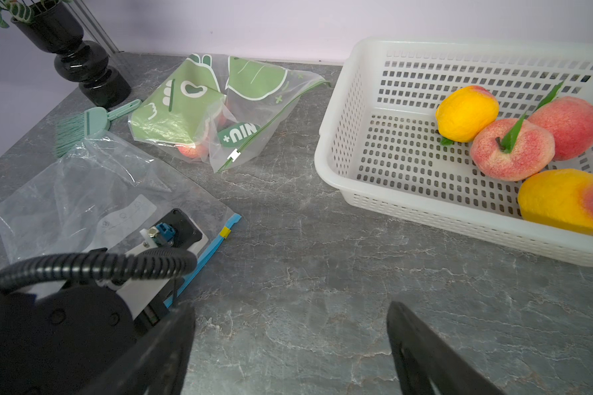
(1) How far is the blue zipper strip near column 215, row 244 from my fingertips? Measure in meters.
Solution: Around 0.252 meters to the blue zipper strip near column 215, row 244.
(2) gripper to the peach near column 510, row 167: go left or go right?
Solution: Right.
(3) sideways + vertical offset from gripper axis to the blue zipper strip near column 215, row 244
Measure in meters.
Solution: The in-plane displacement from the gripper axis to the blue zipper strip near column 215, row 244 amounts to 0.108 meters to the left and 0.121 meters down.
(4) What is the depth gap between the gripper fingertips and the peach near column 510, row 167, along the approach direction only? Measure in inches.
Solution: Approximately 7.6 inches.
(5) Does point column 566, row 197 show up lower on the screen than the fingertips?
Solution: No.
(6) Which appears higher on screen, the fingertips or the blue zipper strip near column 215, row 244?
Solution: The blue zipper strip near column 215, row 244 is higher in the shot.
